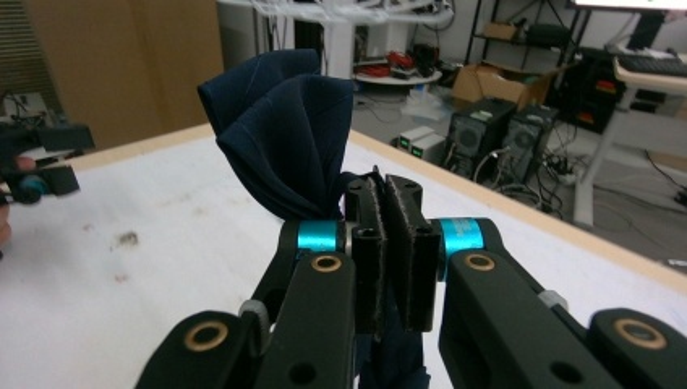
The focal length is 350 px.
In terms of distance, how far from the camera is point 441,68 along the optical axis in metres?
3.257

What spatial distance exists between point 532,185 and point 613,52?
68.2cm

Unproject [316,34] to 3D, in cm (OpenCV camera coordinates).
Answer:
(-10.4, -62.9, 138.9)

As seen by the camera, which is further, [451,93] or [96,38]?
[451,93]

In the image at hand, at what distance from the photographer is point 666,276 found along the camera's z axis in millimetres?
354

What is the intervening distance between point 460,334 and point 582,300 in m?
0.314

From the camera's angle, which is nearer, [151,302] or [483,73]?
[151,302]

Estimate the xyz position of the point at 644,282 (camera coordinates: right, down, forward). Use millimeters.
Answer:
(286, 85, 333)

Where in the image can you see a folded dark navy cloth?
(284, 138)

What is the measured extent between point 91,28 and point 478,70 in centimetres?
242.8

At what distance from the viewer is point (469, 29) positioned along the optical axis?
10.344 ft

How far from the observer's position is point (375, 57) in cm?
317.7

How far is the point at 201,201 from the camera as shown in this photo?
0.413 meters

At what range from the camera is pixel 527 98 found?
241.3 centimetres

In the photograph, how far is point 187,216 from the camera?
0.388 meters

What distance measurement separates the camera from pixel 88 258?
329 mm

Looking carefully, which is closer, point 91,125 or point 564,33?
point 91,125

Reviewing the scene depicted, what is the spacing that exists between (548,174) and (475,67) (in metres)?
1.235
